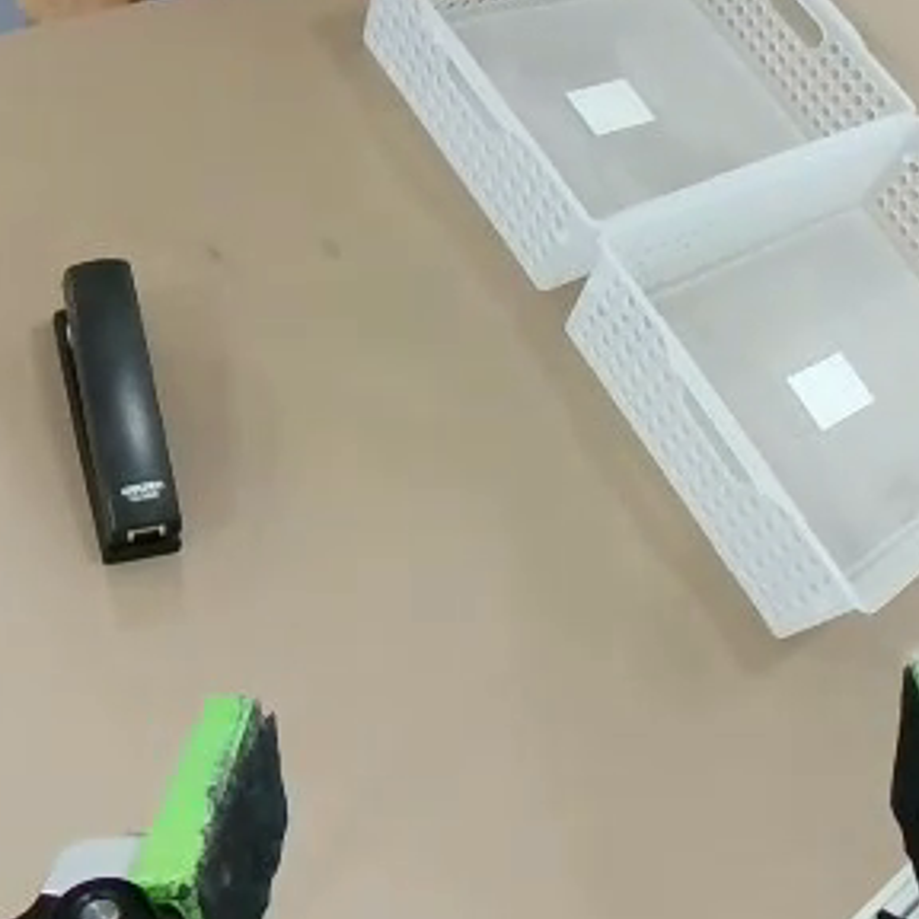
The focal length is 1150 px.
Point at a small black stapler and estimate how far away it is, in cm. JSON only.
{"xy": [103, 346], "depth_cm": 42.7}
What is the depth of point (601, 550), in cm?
53.0
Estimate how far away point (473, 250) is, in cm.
59.0
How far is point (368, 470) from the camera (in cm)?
50.4
